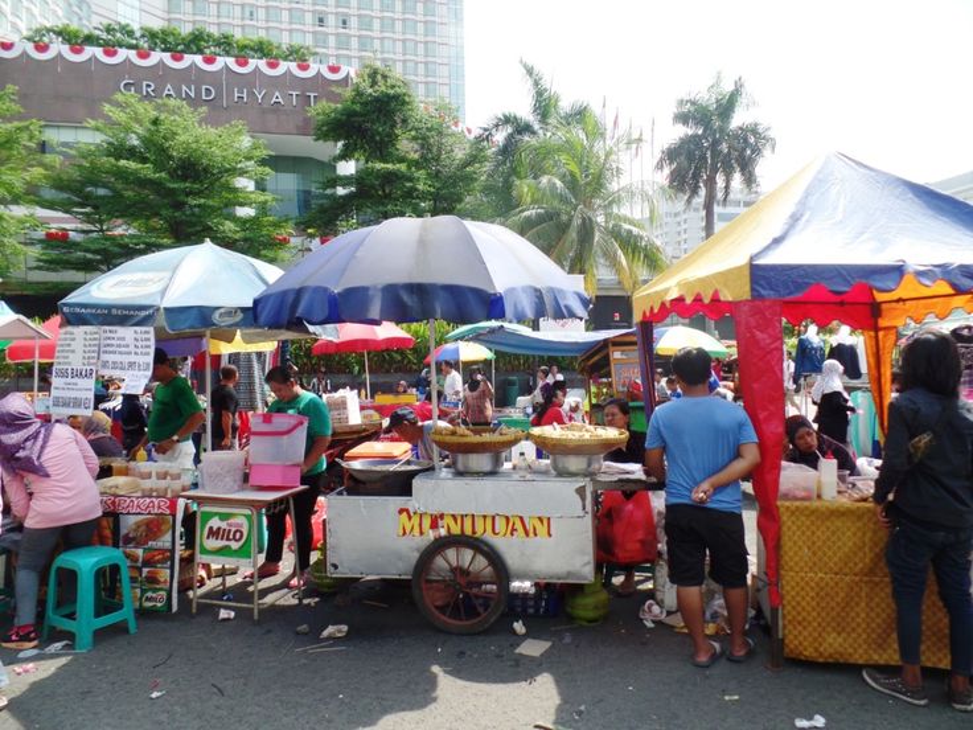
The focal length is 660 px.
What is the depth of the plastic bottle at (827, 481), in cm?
407.8
